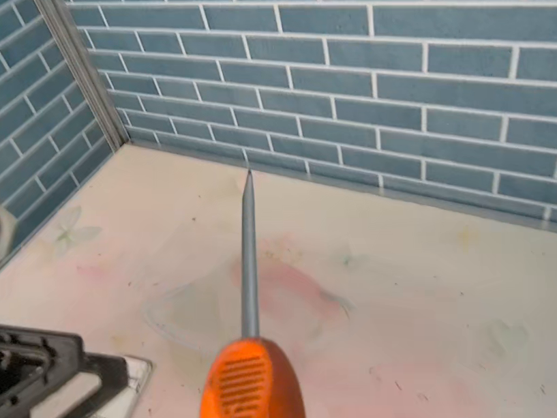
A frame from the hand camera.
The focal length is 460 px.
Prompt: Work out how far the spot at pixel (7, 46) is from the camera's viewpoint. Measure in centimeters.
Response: 73.4cm

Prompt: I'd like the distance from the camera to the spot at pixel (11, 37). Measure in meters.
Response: 0.739m

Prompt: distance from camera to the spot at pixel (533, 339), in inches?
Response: 19.7in

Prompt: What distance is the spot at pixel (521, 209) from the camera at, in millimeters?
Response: 628mm

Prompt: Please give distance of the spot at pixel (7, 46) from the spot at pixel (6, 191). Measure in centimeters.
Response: 23.1cm

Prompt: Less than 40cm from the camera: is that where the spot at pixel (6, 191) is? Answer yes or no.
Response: no

